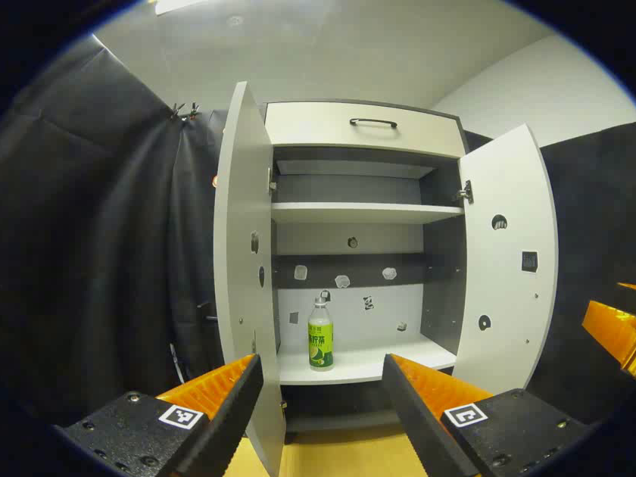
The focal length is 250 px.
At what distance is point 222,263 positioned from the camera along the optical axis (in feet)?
0.735

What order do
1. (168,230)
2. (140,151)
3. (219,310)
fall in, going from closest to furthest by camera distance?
(219,310) < (140,151) < (168,230)

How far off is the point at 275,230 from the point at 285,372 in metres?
0.445

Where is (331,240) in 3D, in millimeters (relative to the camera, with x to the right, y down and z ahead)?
(41, 6, 746)

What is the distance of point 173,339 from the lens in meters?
0.721

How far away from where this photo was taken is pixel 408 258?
74.6 centimetres

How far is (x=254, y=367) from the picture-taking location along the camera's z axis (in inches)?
5.06

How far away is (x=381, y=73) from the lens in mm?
1639

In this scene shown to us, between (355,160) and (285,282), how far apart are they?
0.452 metres

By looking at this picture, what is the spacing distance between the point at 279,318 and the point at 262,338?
0.392 m

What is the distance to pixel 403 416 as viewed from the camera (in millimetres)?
84

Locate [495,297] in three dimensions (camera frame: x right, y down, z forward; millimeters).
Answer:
(361, 129, 381)

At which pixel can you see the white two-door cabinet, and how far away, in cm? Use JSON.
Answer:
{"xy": [362, 122], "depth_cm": 51.4}

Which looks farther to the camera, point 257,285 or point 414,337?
point 414,337

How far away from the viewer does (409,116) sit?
521 millimetres

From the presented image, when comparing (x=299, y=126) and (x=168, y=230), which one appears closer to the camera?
(x=299, y=126)

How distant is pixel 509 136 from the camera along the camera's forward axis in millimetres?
326

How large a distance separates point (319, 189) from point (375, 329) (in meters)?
0.549
